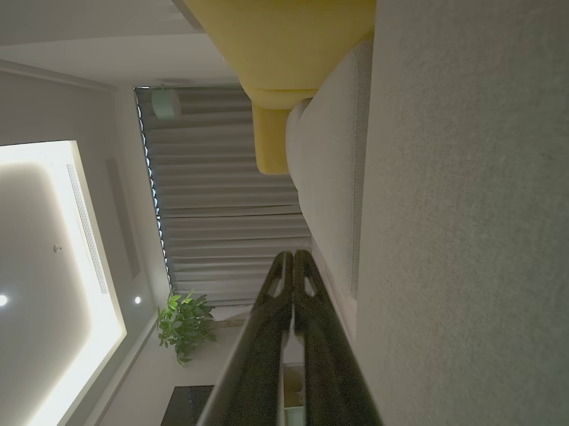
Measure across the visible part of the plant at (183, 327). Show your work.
True span ~ 58.1 cm
Opposite edges: (160, 331), (210, 324)
Span in pixels = sqrt((210 - 160)**2 + (331 - 324)**2) = 50 px
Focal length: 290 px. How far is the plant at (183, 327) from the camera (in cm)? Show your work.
Distance = focal length * true span / span in pixels = 290 * 58.1 / 50 = 337.0 cm
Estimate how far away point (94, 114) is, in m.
2.955
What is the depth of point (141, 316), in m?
3.916
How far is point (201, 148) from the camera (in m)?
3.551
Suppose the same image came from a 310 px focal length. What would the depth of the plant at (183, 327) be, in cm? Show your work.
Distance = focal length * true span / span in pixels = 310 * 58.1 / 50 = 360.2 cm
